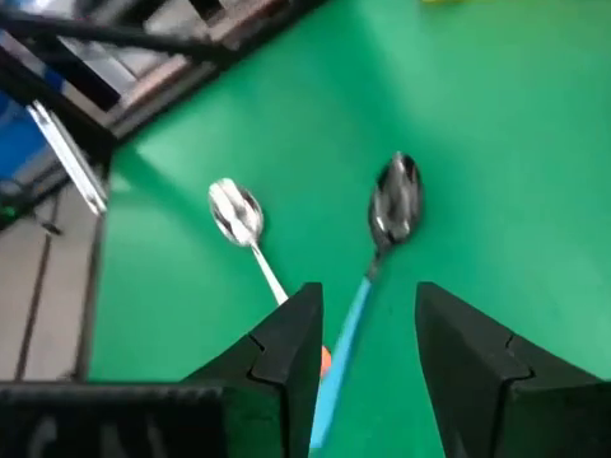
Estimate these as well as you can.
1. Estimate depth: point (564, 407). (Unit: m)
0.048 metres
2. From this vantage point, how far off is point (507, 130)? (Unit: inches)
11.6 inches
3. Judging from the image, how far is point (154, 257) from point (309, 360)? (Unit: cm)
38.0 centimetres
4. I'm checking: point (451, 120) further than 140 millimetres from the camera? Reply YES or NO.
YES
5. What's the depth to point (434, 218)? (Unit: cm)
28.7 centimetres
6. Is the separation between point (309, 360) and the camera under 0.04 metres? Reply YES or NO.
NO
